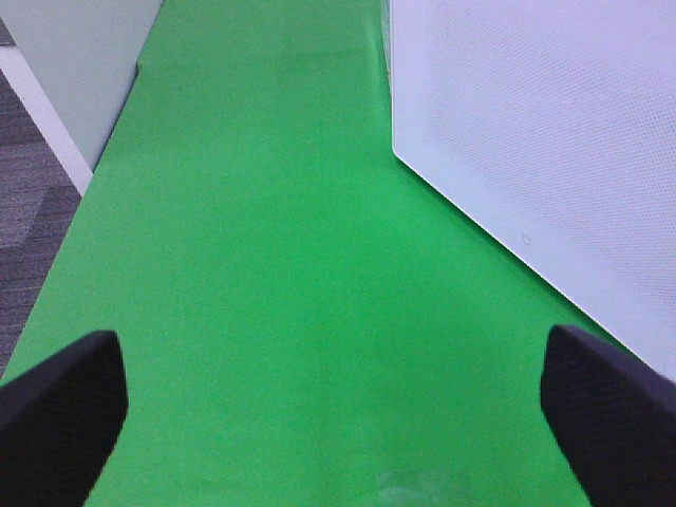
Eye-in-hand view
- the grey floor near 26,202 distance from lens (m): 2.127
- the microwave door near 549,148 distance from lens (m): 0.358
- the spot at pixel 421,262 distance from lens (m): 0.473
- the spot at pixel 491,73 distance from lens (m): 0.372
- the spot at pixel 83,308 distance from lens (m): 0.479
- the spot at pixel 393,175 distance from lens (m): 0.557
